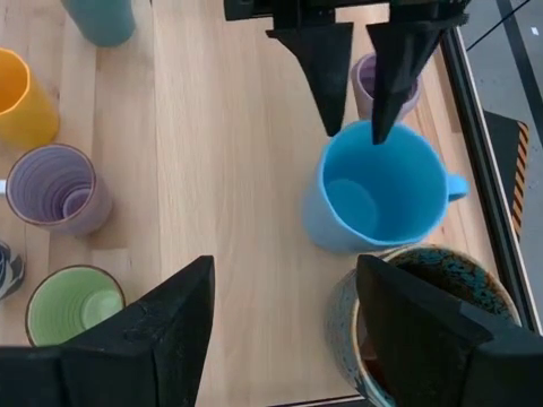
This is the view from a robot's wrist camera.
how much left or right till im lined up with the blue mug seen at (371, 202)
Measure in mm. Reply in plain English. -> The side-to-side move that centers the gripper on the blue mug seen at (371, 202) is 93 mm right.
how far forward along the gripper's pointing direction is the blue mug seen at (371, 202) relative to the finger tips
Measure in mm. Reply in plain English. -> Depth-wise, along the approach, the blue mug seen at (371, 202) lies in front of the fingers by 214 mm.
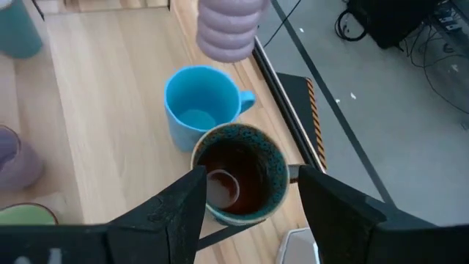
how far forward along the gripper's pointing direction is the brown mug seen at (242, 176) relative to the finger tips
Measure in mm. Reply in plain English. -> Depth-wise, along the approach, the brown mug seen at (242, 176) lies in front of the fingers by 180 mm.
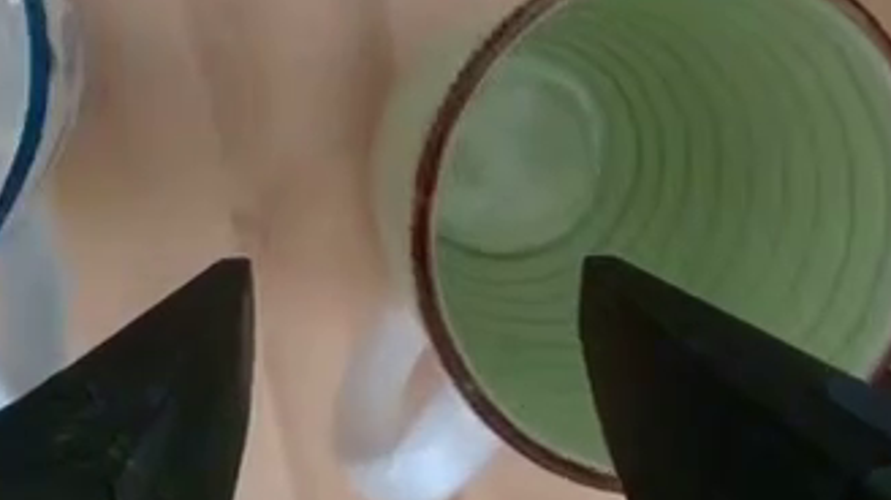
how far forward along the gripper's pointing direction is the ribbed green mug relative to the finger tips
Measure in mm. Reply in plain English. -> Depth-wise, along the approach, the ribbed green mug lies in front of the fingers by 90 mm.
